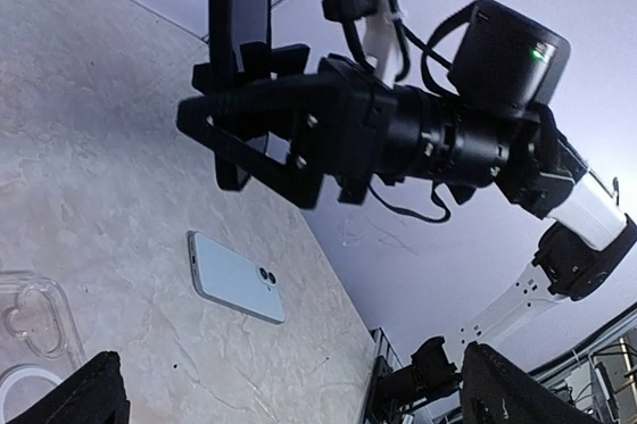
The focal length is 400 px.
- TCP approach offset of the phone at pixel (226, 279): 24.3 centimetres
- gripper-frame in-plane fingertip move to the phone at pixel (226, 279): left by 6.1 centimetres, down by 17.6 centimetres
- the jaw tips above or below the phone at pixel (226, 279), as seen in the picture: below
